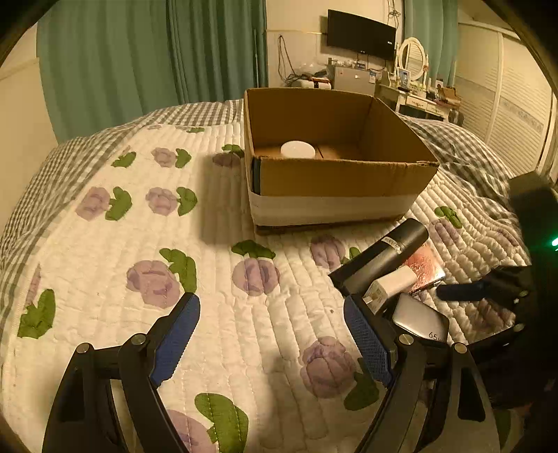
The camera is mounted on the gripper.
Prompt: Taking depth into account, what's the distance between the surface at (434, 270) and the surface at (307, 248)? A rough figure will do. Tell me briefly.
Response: Measured in 3D, the distance from the surface at (434, 270) to the surface at (307, 248) is 162 mm.

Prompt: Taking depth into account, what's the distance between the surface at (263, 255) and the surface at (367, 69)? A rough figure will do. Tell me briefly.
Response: Measured in 3D, the distance from the surface at (263, 255) to the surface at (367, 69) is 2034 mm.

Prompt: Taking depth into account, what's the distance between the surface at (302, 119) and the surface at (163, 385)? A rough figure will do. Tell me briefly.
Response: Measured in 3D, the distance from the surface at (302, 119) to the surface at (163, 385) is 367 mm.

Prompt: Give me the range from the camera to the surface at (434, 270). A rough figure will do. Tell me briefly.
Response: The distance from the camera to the surface at (434, 270) is 200 mm.

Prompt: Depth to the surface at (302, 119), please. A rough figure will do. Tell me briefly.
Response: Along the camera's viewing axis, the surface at (302, 119) is 306 mm out.

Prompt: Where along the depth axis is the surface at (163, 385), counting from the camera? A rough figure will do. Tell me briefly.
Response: In this image, the depth of the surface at (163, 385) is roughly 85 mm.

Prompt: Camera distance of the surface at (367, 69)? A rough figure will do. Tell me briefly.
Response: The depth of the surface at (367, 69) is 1296 mm.

